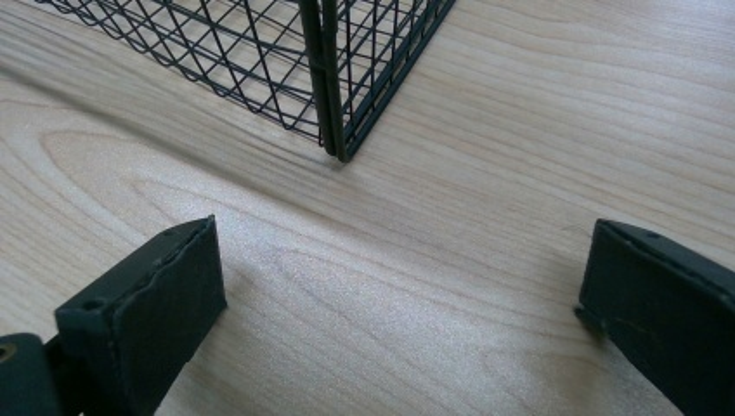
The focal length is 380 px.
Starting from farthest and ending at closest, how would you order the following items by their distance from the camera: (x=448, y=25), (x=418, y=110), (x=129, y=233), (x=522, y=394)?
(x=448, y=25) > (x=418, y=110) > (x=129, y=233) > (x=522, y=394)

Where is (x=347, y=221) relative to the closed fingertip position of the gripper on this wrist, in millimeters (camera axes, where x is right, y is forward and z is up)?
(-15, 3, 2)

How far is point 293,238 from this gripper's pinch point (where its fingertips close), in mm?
31

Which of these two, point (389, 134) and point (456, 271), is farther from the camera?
point (389, 134)

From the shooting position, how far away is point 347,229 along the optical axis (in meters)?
0.114

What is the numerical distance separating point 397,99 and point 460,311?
77mm

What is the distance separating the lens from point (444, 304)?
4.07 inches

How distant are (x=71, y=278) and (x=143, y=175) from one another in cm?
3.7

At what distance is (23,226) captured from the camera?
0.116 meters

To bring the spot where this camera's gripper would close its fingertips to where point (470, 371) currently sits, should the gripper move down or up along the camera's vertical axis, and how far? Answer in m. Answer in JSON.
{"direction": "down", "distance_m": 0.035}

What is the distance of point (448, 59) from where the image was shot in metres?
0.146

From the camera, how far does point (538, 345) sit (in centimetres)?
9.8

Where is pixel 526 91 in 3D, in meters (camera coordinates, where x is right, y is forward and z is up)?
(0.059, 0.138, 0.043)

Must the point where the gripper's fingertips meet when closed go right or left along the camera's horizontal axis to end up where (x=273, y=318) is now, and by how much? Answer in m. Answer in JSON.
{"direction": "left", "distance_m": 0.034}

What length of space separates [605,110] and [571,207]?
0.045m

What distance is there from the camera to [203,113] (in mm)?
136

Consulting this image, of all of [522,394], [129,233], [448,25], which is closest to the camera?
[522,394]

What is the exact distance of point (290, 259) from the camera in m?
0.110

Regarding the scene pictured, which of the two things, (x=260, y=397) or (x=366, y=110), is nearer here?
(x=260, y=397)

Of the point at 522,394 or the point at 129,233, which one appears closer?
the point at 522,394

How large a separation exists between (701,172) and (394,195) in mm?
100

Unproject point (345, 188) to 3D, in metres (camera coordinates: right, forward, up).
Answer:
(-0.007, 0.121, 0.006)

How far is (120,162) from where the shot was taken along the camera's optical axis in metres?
0.126

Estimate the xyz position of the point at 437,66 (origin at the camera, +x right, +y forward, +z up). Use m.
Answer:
(0.027, 0.145, 0.054)

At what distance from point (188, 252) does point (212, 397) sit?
0.045 m

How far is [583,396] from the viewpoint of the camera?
0.092 metres

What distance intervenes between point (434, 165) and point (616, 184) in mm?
58
